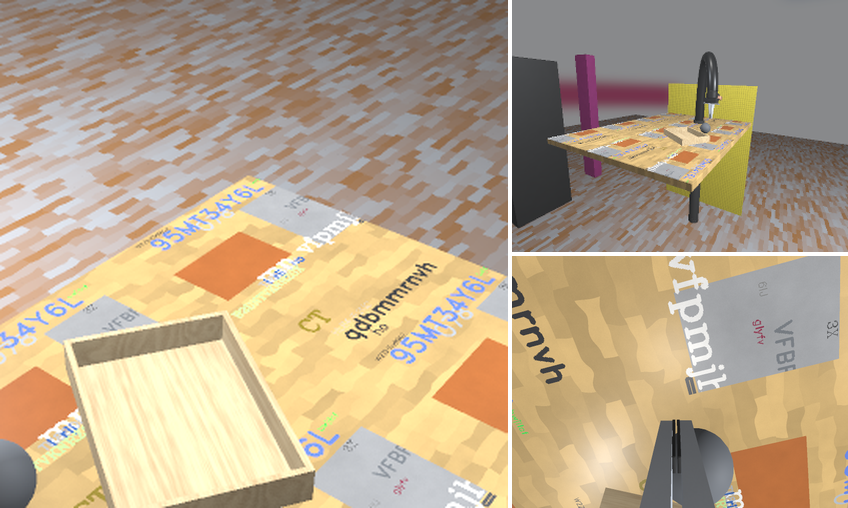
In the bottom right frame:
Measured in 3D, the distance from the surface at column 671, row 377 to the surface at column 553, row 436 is 13.3 cm.
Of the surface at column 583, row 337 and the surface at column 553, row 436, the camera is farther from the surface at column 553, row 436.
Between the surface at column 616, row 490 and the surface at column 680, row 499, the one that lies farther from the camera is the surface at column 616, row 490.
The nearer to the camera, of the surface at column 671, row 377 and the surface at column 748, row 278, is the surface at column 748, row 278.
